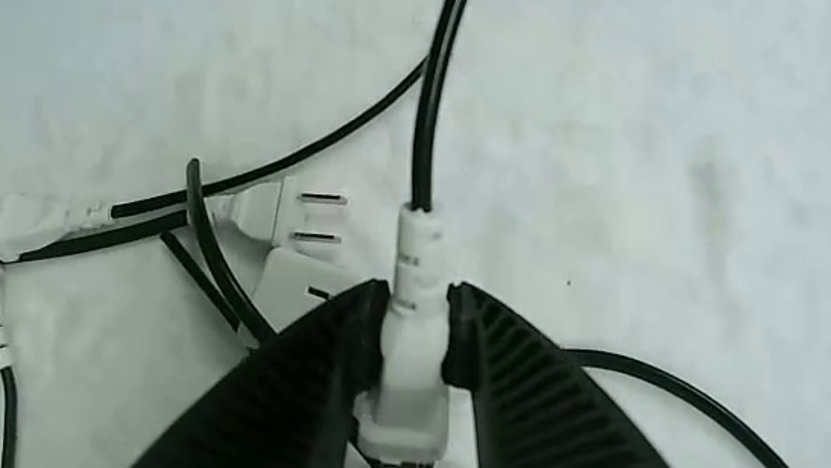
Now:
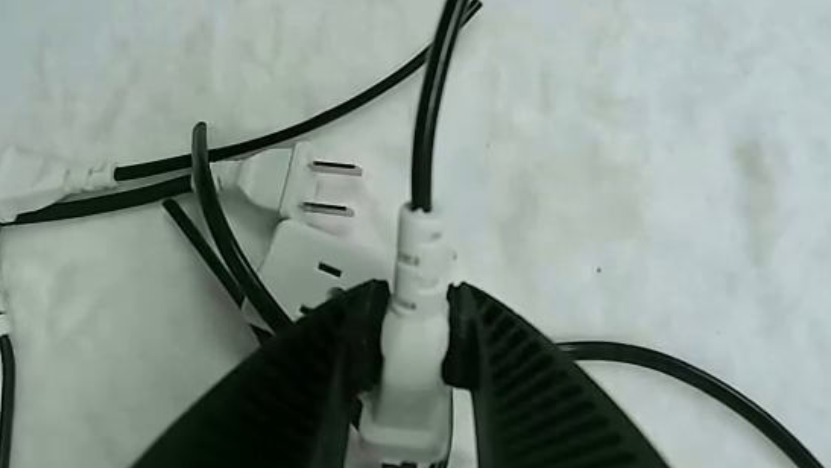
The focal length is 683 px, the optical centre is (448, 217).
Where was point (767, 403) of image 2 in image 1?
[730, 403]
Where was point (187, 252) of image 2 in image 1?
[184, 283]
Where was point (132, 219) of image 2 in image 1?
[131, 253]
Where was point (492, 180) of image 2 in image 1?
[470, 205]
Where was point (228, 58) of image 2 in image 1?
[220, 99]
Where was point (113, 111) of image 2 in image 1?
[111, 152]
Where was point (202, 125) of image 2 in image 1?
[196, 161]
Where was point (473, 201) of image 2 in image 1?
[452, 225]
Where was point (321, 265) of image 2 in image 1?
[310, 289]
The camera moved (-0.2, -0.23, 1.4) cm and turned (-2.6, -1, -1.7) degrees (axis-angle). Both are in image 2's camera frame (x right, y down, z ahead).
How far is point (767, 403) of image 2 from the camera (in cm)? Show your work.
In image 1: (730, 403)
Lens distortion: small
With the camera's turn undone = (730, 403) rotated by (2.6, 1, 1.7) degrees = (736, 380)
Parallax in x = 736 - 767 = -31 px
Pixels from centre = 736 - 448 = 288 px
Depth = (focal length * move right - pixels from centre * move ahead) / parallax = (683 * (-0.2) - 288 * 1.4) / (-31) = (-136.6 - 403.2) / (-31) = -539.8 / (-31) = 17.4 cm
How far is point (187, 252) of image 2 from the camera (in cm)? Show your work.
In image 1: (184, 283)
Lens distortion: small
With the camera's turn undone = (184, 283) rotated by (2.6, 1, 1.7) degrees = (197, 244)
Parallax in x = 197 - 187 = 10 px
Pixels from centre = 197 - 448 = -251 px
Depth = (focal length * move right - pixels from centre * move ahead) / parallax = (683 * (-0.2) - (-251) * 1.4) / 10 = (-136.6 - (-351.4)) / 10 = 214.8 / 10 = 21.5 cm
